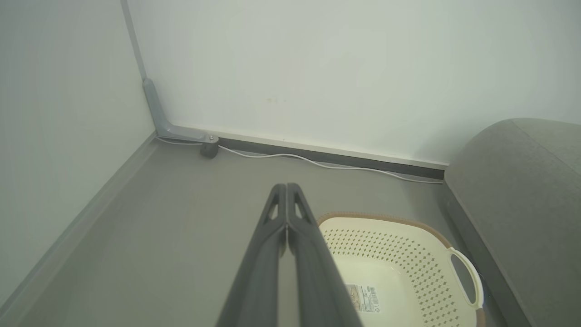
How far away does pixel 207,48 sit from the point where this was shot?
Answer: ~24.5 inches
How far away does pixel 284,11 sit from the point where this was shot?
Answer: ~21.5 inches
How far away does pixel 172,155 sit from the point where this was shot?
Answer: ~31.4 inches
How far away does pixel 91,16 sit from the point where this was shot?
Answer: ~17.5 inches
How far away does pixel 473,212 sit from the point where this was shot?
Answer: ~21.8 inches
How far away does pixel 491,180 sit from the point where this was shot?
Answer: ~20.5 inches
